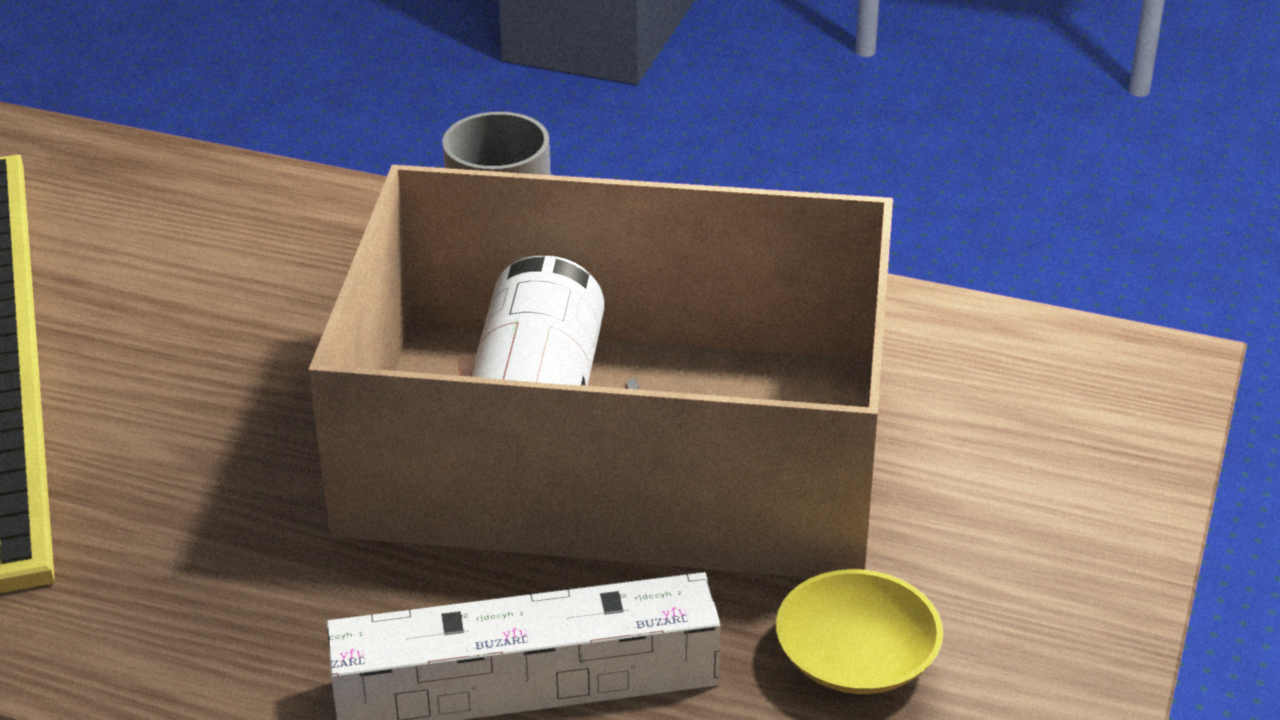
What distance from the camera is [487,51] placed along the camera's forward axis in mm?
3008

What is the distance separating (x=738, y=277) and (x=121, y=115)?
177.5 centimetres

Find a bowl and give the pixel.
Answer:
[859, 630]

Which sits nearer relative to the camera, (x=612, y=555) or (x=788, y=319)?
(x=612, y=555)

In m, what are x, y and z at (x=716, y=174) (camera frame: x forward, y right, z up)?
(2.756, 0.099, 0.239)

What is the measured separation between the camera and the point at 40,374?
1.32 meters

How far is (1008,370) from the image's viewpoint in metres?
1.32

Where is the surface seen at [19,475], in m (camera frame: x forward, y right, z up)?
(1.221, -0.355, -0.066)

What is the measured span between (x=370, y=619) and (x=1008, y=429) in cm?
41.2

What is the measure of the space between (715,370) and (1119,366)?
0.25 metres

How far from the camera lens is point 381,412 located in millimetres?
1142

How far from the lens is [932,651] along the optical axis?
1.10m

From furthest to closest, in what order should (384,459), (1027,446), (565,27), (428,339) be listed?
1. (565,27)
2. (428,339)
3. (1027,446)
4. (384,459)

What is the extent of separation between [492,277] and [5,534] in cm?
33.0

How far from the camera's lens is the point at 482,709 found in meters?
1.09

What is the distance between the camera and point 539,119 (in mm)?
2864

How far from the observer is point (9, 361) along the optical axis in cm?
130.5

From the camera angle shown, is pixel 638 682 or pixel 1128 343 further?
pixel 1128 343
